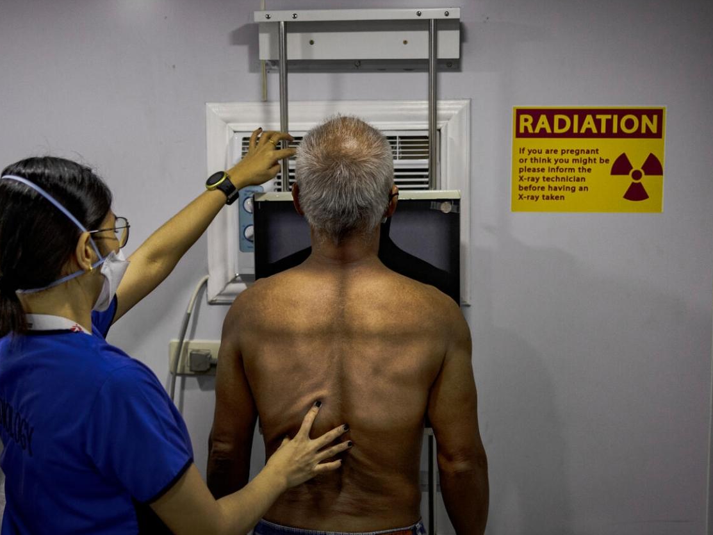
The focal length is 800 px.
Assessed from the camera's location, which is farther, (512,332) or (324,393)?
(512,332)

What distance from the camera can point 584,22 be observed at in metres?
2.05

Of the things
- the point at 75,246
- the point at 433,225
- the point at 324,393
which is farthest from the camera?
the point at 433,225

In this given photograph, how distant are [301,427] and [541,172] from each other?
979mm

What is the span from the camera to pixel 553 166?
2075mm

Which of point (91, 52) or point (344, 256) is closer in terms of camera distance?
point (344, 256)

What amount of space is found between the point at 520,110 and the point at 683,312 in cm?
67

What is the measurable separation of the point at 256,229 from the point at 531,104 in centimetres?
77

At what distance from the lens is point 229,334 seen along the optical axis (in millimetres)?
1649

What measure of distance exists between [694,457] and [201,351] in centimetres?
134

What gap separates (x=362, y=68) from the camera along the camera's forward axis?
2.07 metres

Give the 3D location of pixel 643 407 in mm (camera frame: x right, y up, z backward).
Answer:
(755, -369, -2117)

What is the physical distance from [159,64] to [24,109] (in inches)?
15.0

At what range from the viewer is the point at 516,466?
6.99 ft

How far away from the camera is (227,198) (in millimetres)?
1860

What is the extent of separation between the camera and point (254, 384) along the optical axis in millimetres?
1614

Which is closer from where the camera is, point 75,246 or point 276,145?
point 75,246

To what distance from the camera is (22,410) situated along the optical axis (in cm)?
120

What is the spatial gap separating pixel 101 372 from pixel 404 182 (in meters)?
1.09

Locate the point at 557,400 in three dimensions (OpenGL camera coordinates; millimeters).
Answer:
(531, -351, -2119)

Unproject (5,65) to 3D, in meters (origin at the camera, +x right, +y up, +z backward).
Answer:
(-0.92, 0.53, -2.11)

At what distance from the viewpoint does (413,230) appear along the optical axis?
1.90 metres

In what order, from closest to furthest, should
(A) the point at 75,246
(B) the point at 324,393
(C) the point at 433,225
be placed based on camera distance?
(A) the point at 75,246, (B) the point at 324,393, (C) the point at 433,225
